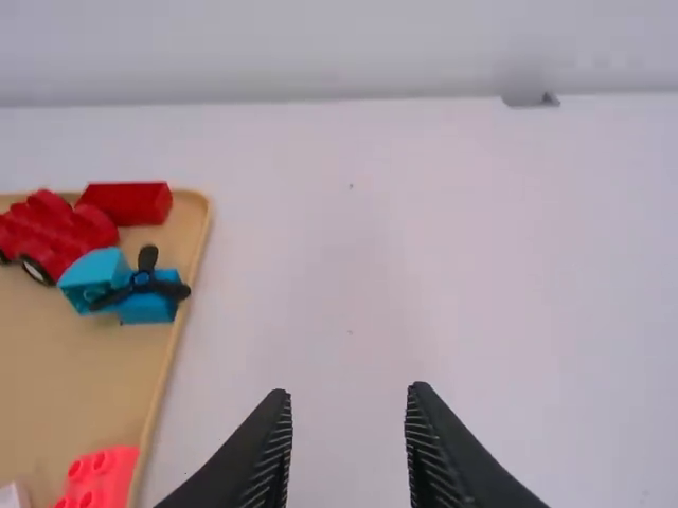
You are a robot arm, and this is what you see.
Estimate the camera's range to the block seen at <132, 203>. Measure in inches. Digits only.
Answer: 12.7
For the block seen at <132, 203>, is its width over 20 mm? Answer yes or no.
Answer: Yes.
